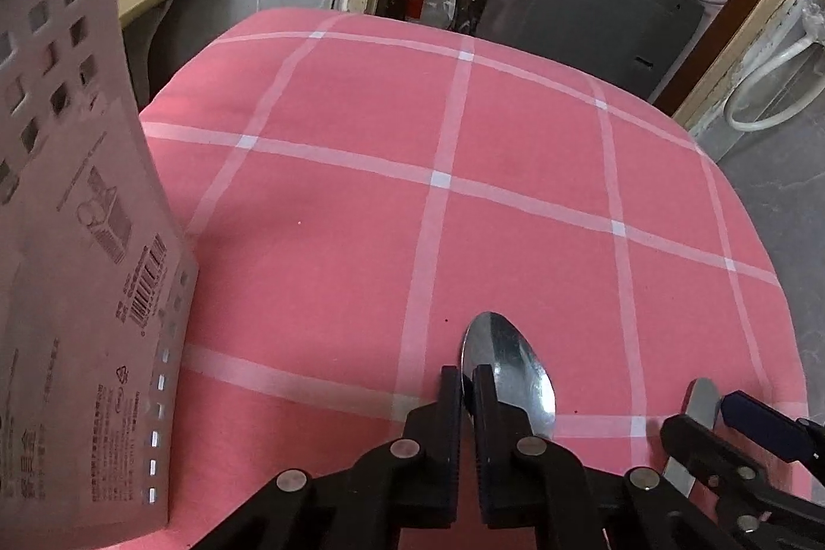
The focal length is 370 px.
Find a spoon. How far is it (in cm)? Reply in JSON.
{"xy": [492, 341], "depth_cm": 13.1}
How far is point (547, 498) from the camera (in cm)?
6.1
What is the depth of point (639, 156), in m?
0.217
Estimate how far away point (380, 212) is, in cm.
15.1
